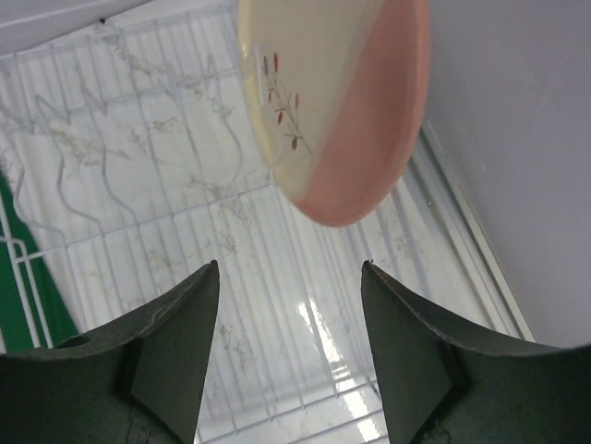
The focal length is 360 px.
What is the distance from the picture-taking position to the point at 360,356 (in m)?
0.333

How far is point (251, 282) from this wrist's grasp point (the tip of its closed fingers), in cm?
18.8

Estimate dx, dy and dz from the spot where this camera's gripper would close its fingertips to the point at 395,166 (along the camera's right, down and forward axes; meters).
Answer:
(0.054, -0.050, 0.034)

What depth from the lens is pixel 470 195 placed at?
363 millimetres

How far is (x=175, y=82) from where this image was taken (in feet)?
1.108

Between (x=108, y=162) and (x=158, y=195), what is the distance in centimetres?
5.5

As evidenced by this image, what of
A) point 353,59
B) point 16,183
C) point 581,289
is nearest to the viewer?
point 353,59

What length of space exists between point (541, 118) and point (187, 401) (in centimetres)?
29.3

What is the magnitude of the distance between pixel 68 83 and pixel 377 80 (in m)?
0.299

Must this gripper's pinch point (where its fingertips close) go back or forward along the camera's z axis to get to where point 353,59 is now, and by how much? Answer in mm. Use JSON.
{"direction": "forward", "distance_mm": 37}

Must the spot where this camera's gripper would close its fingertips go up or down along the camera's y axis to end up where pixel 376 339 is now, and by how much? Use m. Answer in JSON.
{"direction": "down", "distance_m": 0.019}

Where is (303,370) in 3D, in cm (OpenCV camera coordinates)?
(0.9, 13.4, 32.8)

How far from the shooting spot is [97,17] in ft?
1.083

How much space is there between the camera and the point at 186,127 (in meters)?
0.335

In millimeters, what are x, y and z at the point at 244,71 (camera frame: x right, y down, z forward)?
(-43, -132, 315)

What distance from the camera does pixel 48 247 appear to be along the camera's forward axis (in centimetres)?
31.7

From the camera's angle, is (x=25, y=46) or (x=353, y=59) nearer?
(x=353, y=59)

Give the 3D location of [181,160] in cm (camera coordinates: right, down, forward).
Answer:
(-10.4, -5.8, 33.3)

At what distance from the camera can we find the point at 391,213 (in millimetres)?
344

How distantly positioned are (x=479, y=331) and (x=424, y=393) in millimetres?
18

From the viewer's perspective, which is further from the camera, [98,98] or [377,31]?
[98,98]

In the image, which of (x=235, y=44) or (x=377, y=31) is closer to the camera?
(x=377, y=31)

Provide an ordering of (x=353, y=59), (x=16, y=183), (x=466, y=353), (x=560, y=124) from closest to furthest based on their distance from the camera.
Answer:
(x=466, y=353) → (x=353, y=59) → (x=560, y=124) → (x=16, y=183)

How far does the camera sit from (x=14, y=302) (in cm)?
30.1

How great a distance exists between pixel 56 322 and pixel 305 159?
0.254 m

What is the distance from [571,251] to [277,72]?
272 millimetres

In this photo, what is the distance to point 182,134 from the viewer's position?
33.5 cm
